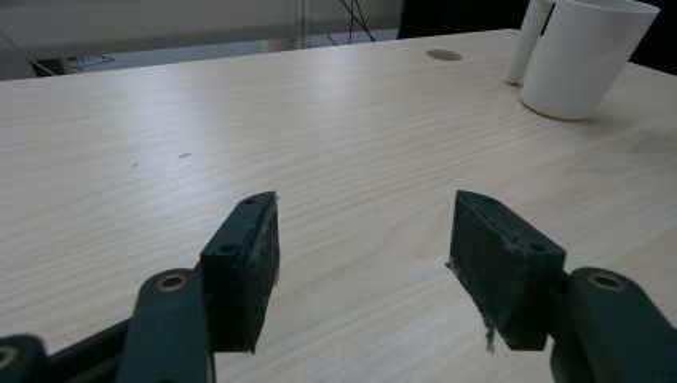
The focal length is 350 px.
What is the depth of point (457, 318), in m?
0.16
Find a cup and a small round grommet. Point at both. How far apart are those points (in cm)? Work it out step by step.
Cup: pixel (586, 56), depth ≈ 29.4 cm
Small round grommet: pixel (444, 55), depth ≈ 48.4 cm
Difference in the image plane ≈ 9.9 cm
Depth difference = 48.4 - 29.4 = 19.0 cm
Distance = √(difference in the image plane² + depth difference²) = √(9.9² + 19.0²) = 21.4 cm
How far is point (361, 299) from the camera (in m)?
0.17
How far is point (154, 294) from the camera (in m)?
0.06
